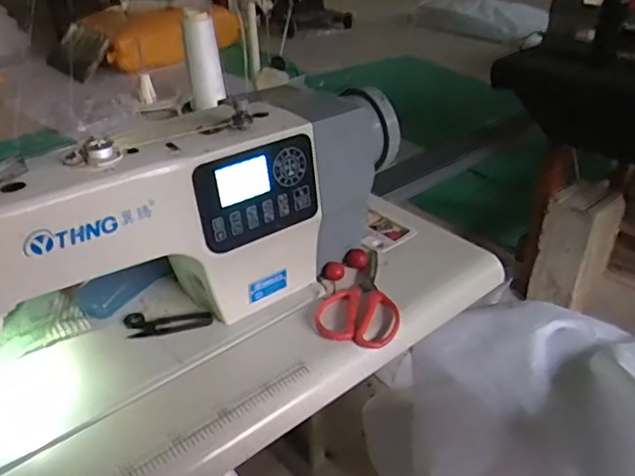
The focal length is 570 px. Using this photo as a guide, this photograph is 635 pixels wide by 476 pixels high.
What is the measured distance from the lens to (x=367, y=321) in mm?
702

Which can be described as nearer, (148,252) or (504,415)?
(148,252)

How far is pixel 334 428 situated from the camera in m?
1.392

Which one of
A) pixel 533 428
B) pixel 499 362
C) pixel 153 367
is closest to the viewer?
pixel 153 367

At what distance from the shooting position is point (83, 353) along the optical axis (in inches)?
25.71

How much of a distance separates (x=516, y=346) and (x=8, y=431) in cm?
74.8

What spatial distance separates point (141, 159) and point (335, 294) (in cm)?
30.6

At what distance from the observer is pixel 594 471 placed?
741 mm

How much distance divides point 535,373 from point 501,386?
2.25 inches

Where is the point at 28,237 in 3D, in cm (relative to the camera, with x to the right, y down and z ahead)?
(-25.5, 0.0, 49.9)

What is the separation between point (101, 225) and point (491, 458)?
622mm

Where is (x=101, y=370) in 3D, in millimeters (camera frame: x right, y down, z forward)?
(-241, 149, 633)

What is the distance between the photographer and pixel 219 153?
582 mm

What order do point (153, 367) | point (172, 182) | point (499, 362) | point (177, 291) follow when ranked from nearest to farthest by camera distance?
point (172, 182)
point (153, 367)
point (177, 291)
point (499, 362)

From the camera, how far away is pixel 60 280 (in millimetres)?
537

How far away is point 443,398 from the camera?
0.884 metres

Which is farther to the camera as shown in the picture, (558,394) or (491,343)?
(491,343)

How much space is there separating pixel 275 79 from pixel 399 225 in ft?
1.135

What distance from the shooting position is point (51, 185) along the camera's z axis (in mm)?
523

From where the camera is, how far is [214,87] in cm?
103.4

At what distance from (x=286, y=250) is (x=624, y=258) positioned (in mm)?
1541

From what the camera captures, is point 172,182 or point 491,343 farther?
point 491,343

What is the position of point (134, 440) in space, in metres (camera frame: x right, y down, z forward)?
(-0.178, 0.197, 0.551)
